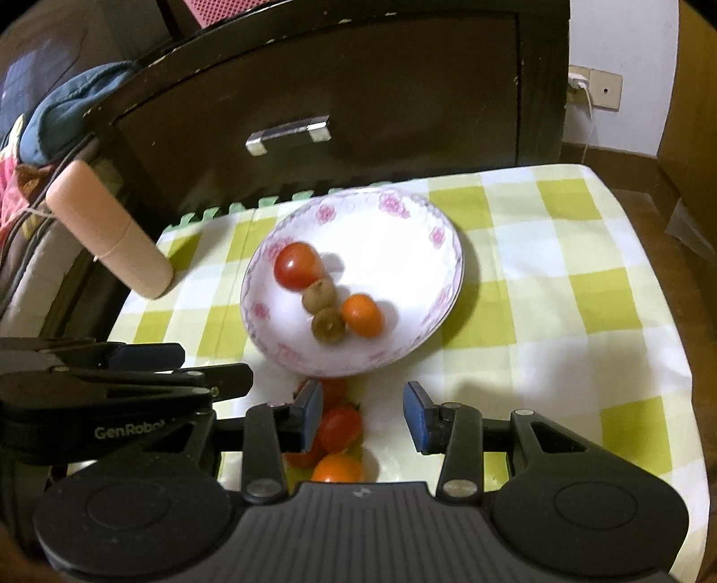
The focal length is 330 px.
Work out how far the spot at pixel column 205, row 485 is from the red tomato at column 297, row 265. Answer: 21.9cm
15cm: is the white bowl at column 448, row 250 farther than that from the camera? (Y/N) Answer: Y
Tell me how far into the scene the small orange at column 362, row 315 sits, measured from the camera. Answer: 22.9cm
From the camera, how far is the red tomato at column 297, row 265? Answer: 25.9cm
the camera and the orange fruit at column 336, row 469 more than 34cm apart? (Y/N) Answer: N
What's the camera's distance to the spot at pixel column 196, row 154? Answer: 33.1cm
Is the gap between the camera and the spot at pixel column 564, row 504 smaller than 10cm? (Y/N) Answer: Y
